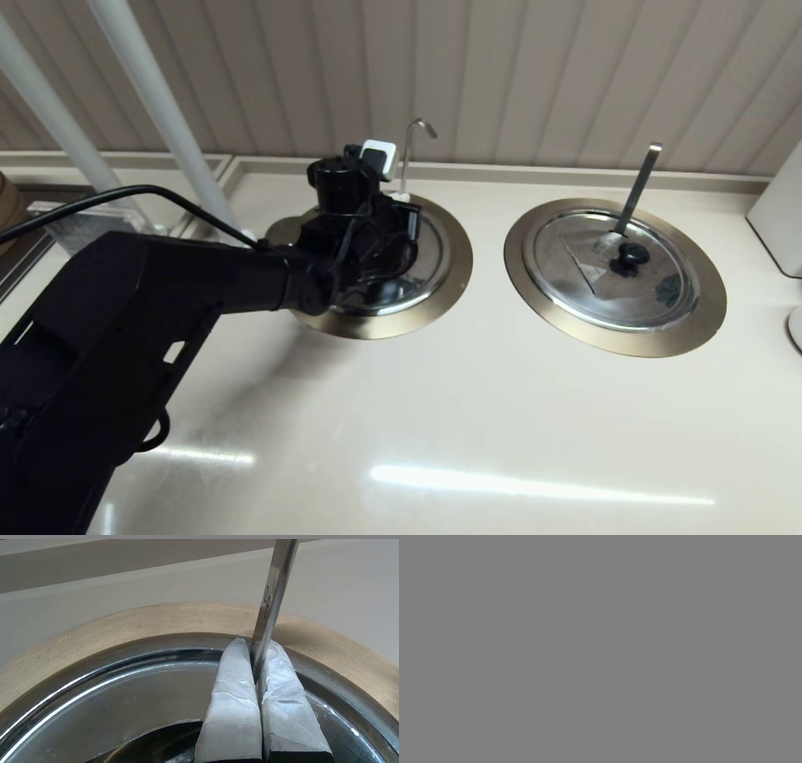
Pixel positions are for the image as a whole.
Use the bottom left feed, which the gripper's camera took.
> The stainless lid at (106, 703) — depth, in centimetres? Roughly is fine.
~17 cm.
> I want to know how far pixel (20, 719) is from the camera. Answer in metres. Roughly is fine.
~0.16 m.
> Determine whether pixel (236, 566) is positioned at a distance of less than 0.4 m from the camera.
Yes.
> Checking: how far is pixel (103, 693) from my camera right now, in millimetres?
~170 mm.
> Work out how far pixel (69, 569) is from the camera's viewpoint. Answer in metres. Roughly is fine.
~0.24 m.
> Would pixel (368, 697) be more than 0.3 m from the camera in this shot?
No.
